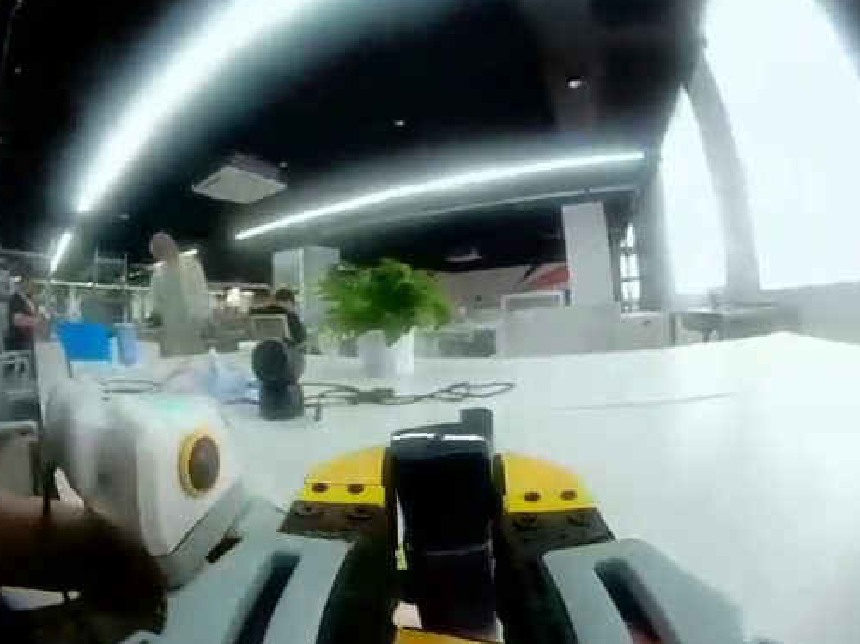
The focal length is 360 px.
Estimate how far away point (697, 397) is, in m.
0.463
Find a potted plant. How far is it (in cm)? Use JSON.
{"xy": [385, 301], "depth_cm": 88.9}
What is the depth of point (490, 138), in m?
3.494
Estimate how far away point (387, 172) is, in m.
4.045
